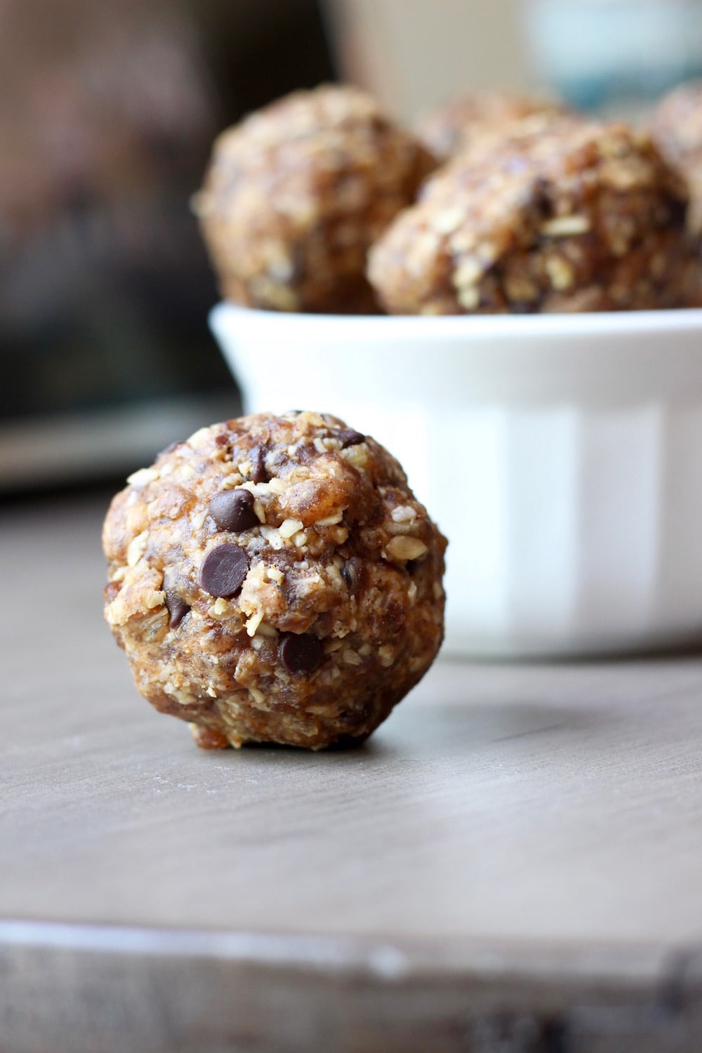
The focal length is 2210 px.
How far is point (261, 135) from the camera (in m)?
0.298
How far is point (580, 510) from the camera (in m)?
0.280
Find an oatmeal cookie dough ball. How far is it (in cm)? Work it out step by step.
Location: (274, 583)
Opposite edges: (113, 500), (432, 661)
Size in the image = √((432 − 113)² + (661 − 500)²) = 357 px
Real size ≈ 3.8 cm
Depth = focal length × real size / size in the image = 2210 × 3.8 / 357 = 23.5 cm
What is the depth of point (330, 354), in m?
0.283
